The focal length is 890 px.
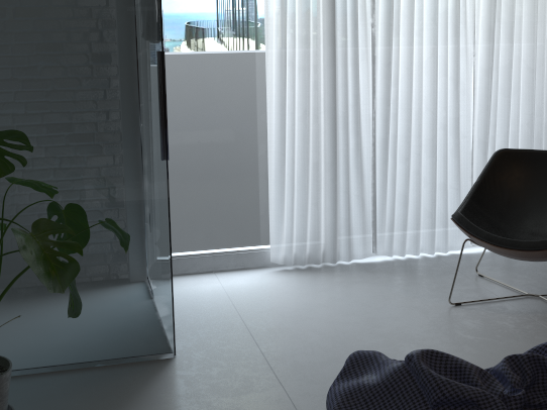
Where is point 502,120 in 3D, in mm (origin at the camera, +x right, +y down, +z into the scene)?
(1340, -494, 5154)

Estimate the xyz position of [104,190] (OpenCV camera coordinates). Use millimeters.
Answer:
(-670, -59, 3580)

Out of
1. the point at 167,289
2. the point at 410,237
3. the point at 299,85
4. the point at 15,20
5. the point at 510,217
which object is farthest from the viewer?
the point at 410,237

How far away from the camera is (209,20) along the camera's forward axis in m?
4.78

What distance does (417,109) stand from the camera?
502 centimetres

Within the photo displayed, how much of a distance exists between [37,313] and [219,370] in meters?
0.76

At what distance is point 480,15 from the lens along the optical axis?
16.5 ft

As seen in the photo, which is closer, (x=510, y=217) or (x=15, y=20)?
(x=15, y=20)

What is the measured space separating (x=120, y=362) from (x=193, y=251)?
135 cm

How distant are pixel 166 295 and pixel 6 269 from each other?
64cm

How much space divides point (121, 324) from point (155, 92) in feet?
3.15

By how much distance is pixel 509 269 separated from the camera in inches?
193

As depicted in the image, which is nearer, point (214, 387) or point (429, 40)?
point (214, 387)

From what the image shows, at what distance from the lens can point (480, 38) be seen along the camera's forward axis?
16.6 ft

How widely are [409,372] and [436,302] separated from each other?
247cm

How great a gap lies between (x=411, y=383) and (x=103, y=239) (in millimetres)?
1952

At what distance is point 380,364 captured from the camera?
6.81ft

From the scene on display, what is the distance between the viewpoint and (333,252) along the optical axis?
5043mm

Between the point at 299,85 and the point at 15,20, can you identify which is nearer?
the point at 15,20

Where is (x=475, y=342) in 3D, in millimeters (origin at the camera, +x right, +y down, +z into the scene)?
(875, 595, 3839)

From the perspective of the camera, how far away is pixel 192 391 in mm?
3442

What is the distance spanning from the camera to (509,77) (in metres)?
5.07

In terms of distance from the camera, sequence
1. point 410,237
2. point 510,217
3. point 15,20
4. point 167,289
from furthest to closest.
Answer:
1. point 410,237
2. point 510,217
3. point 167,289
4. point 15,20
